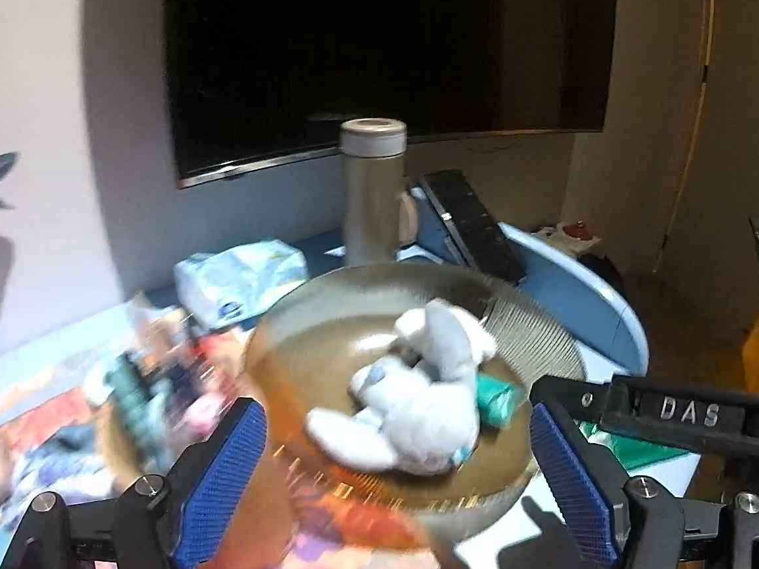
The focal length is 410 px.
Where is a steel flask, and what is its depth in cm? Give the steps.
Location: (373, 191)
Edges: (346, 192), (402, 192)
Span in the image = 402 - 346 = 56 px
Physical span ≈ 6.2 cm
Distance from the camera = focal length × physical span / span in the image = 410 × 6.2 / 56 = 45.4 cm
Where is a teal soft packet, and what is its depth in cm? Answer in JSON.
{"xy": [495, 399], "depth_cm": 31.8}
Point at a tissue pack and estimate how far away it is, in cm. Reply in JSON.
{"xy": [241, 280], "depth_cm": 41.3}
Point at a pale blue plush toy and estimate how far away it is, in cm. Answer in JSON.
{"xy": [412, 395], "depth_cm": 29.2}
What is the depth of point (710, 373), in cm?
142.1
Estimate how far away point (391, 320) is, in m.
0.430
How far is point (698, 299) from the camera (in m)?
1.858
